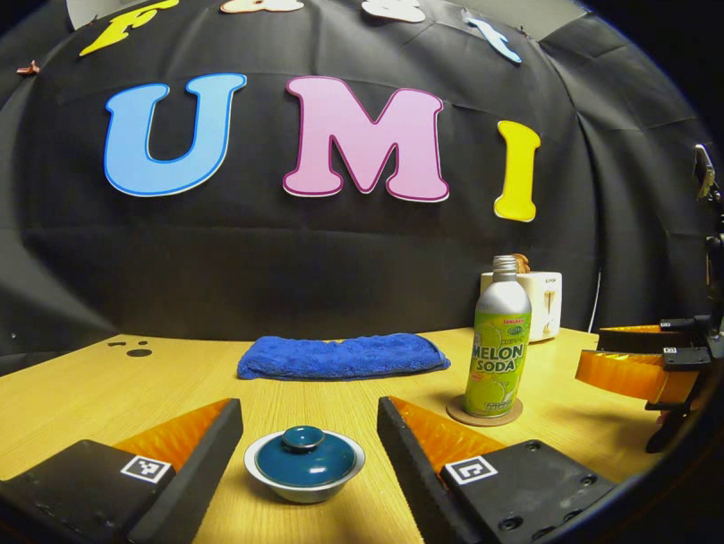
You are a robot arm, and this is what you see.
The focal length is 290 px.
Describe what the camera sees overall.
A wooden table stands in front of a black cloth backdrop decorated with large colorful letters. Several household objects sit on the table, including a lidded bowl, a drink container and a folded cloth. Black and orange gripper fingers reach in from the bottom, and another similar gripper is visible at the right.
Tell me the distance from the viewpoint to the folded blue towel at 340,356. Measure in centimetres.
44.1
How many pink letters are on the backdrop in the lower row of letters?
There is one pink letter in the lower row.
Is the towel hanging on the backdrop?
No, the towel is lying on the table.
